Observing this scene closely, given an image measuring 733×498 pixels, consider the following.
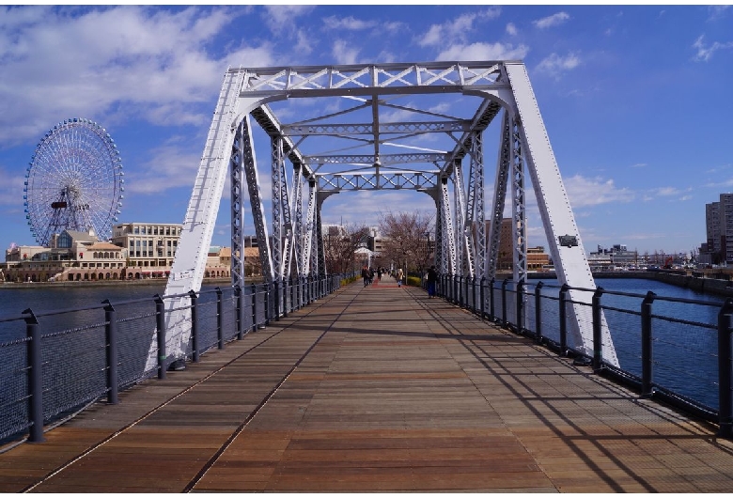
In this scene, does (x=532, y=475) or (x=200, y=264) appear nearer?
(x=532, y=475)

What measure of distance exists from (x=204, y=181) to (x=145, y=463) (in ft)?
25.7

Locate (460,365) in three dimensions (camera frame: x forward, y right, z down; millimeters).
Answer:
(8250, 1272, 1576)

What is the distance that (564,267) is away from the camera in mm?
9836

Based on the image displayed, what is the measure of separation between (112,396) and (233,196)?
782 cm

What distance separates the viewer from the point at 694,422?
5.16 metres

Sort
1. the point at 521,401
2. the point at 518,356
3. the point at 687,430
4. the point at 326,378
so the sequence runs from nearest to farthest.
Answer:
the point at 687,430, the point at 521,401, the point at 326,378, the point at 518,356

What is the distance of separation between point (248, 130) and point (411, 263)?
48.0 m

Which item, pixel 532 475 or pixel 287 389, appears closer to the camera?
pixel 532 475

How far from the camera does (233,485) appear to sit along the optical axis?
390 cm

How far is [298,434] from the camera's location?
5.04m

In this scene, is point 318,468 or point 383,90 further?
point 383,90

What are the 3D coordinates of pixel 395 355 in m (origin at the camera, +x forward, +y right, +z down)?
(9.33, 0.44, 1.62)

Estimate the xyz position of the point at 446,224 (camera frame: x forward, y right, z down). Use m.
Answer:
(28.84, 3.78, -1.17)

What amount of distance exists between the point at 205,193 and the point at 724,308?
8.80 metres

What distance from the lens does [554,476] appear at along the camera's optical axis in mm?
3949

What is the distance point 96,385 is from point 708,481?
242 inches

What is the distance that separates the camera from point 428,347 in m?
10.2

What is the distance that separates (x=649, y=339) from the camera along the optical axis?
19.8 feet

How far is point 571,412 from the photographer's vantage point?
5605 millimetres

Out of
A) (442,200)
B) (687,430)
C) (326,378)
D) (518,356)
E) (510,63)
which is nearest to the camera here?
(687,430)

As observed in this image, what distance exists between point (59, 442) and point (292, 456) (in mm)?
1961

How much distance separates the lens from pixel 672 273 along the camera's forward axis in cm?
6581
